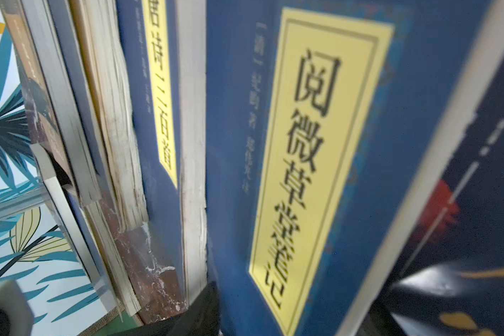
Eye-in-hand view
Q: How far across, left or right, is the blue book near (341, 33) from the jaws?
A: right 1.1 cm
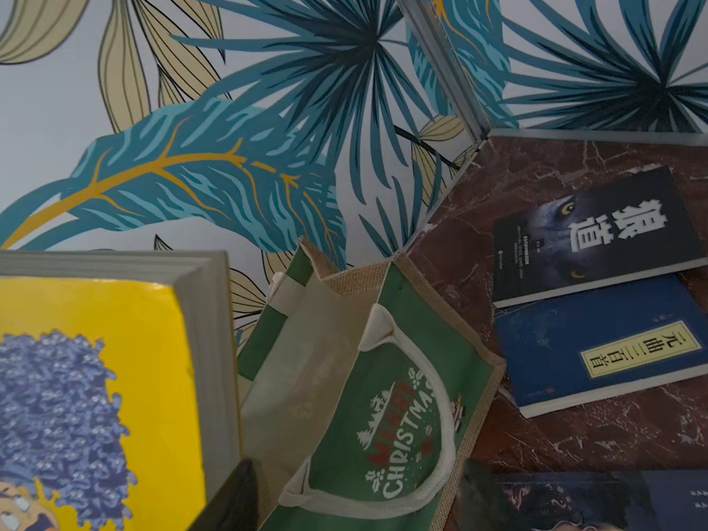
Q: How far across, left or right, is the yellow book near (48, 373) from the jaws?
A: left 10.9 cm
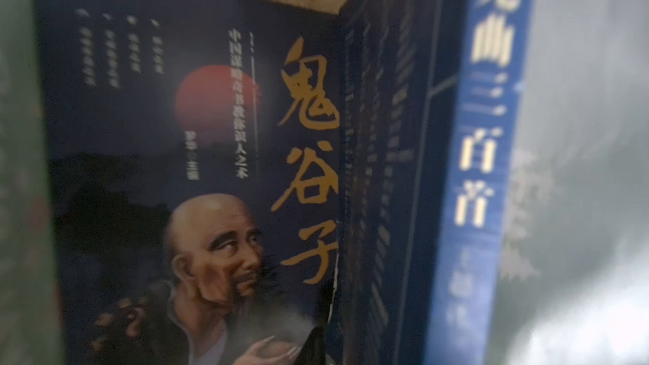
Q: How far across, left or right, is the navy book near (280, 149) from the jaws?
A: left 4.4 cm
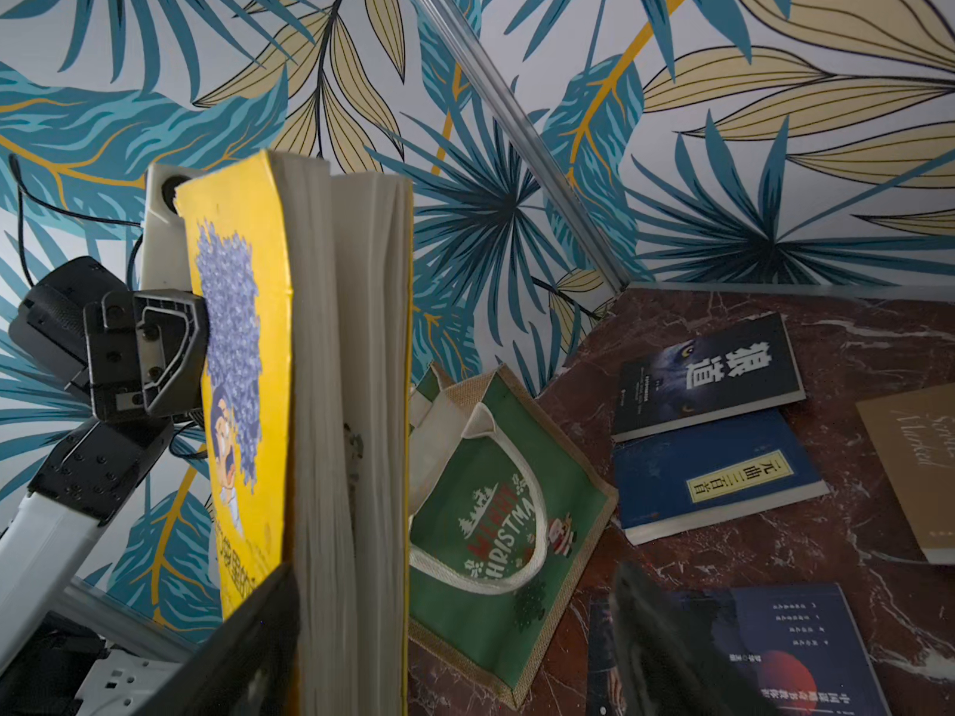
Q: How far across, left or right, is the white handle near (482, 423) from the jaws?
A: right 2.9 cm
